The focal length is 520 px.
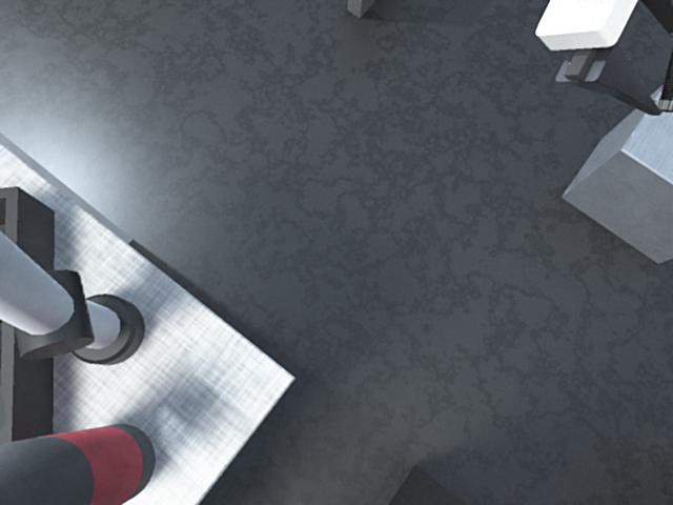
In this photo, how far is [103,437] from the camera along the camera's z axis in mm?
448

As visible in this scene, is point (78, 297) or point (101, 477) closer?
point (101, 477)

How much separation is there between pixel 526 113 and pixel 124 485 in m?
1.60

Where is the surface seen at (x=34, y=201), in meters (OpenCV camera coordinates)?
(-0.318, -0.054, 0.551)

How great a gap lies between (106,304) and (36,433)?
136mm

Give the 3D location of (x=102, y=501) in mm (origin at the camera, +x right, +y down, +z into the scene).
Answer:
(-182, 193, 406)

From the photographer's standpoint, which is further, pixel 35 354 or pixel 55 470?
pixel 35 354

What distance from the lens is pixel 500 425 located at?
1.44 meters

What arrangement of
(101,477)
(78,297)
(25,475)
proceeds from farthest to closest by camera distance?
(78,297), (101,477), (25,475)

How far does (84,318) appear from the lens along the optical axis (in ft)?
1.42

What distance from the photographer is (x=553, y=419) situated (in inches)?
56.84

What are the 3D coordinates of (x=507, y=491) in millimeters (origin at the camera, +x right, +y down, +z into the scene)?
(455, 637, 1393)

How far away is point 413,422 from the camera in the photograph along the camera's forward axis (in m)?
1.43

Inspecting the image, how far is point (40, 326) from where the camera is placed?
0.38 meters

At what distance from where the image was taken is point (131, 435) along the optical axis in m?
0.50

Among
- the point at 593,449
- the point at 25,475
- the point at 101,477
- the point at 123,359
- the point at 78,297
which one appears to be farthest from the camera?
the point at 593,449

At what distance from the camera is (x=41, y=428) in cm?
51.4

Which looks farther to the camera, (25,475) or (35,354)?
(35,354)

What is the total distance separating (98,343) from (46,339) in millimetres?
98

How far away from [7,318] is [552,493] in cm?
144.6

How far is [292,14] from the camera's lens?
174.9 centimetres

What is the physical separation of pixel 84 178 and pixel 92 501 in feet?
4.55

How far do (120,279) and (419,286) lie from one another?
1.07 meters
